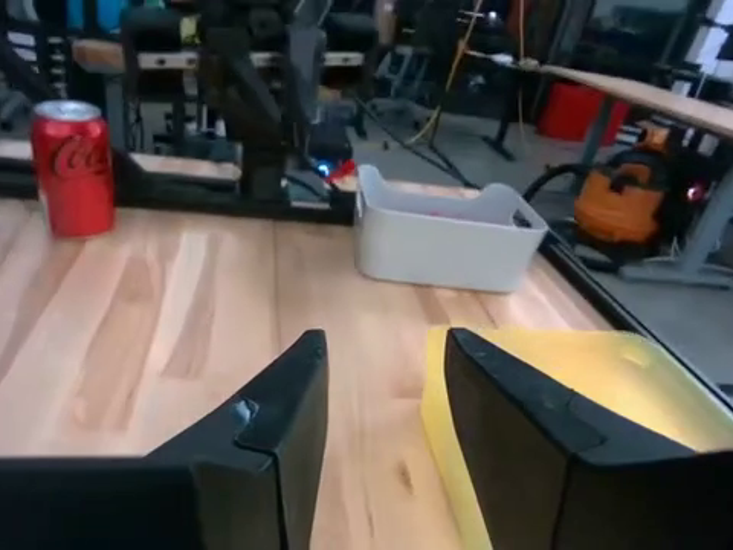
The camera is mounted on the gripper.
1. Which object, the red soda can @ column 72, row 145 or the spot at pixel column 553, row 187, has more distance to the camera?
the spot at pixel column 553, row 187
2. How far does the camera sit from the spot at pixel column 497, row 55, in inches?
164.3 in
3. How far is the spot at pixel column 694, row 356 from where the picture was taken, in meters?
2.094 m
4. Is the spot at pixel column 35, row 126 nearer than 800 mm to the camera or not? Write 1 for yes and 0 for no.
1
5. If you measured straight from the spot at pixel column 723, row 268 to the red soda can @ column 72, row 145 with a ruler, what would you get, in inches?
129.7 in
